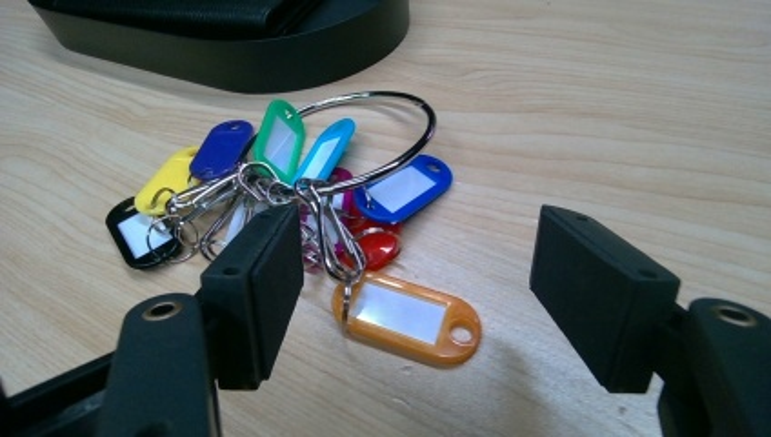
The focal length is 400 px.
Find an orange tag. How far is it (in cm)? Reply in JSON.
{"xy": [408, 319], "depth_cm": 12.3}
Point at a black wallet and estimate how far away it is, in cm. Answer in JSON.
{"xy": [199, 19], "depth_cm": 25.0}
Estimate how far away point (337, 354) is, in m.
0.12
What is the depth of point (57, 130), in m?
0.22
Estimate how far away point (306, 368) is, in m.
0.12
